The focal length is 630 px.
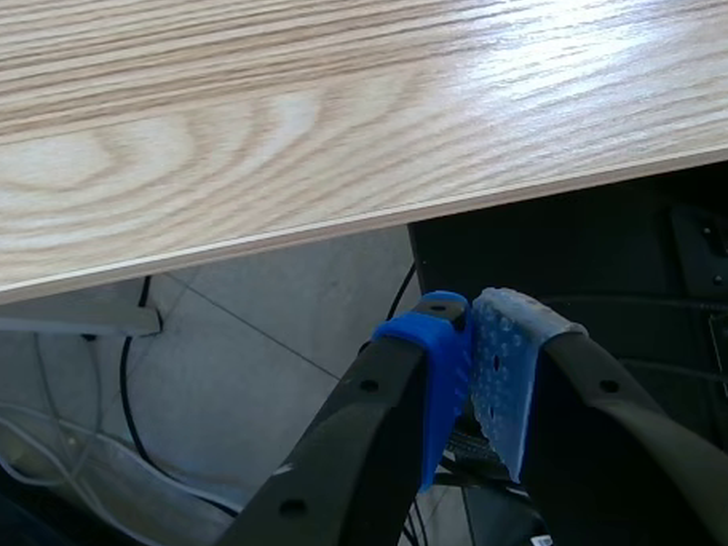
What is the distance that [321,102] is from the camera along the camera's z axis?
0.523 feet

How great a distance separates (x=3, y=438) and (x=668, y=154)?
38.37 inches

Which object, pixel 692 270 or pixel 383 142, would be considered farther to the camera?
pixel 692 270

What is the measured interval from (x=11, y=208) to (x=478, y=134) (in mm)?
115

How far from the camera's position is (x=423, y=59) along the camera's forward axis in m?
0.160

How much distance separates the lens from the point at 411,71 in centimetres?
15.9

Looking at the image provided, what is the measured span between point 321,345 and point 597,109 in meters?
0.757

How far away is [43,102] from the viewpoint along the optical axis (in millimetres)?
162

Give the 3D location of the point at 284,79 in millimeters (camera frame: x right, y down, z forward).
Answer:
(-19, -48, 160)

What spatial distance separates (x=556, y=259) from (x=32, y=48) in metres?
0.302

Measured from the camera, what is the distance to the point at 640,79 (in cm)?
15.7

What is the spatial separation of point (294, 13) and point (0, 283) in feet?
0.319

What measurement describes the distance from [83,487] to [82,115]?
0.859m

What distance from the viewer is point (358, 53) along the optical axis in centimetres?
16.1

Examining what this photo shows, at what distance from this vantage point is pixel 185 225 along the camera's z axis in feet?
0.517

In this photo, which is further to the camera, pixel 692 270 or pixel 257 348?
pixel 257 348

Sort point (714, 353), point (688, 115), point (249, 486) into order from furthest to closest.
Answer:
point (249, 486)
point (714, 353)
point (688, 115)

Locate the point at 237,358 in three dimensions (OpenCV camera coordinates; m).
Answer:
(-0.176, 0.120, 0.895)

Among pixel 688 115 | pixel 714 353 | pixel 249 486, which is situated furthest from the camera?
pixel 249 486

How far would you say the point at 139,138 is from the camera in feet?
0.526

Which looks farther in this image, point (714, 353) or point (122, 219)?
point (714, 353)

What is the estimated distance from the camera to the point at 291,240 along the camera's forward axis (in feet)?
0.522

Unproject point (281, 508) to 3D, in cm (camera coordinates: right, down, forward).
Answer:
(-0.9, 2.5, 6.7)
